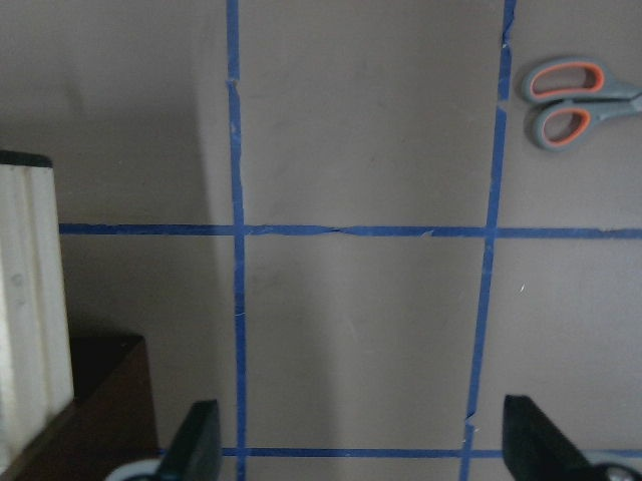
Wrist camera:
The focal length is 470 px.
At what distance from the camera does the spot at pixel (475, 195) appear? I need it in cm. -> 43.4cm.
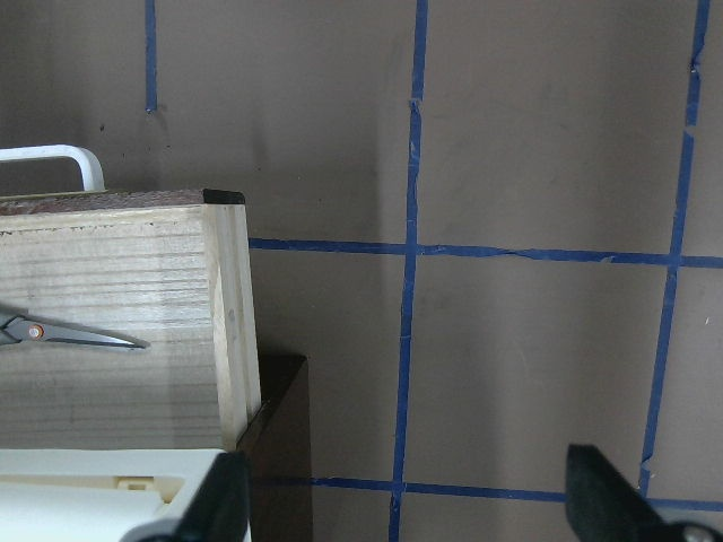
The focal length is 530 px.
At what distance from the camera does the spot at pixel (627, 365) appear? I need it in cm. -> 49.2cm.
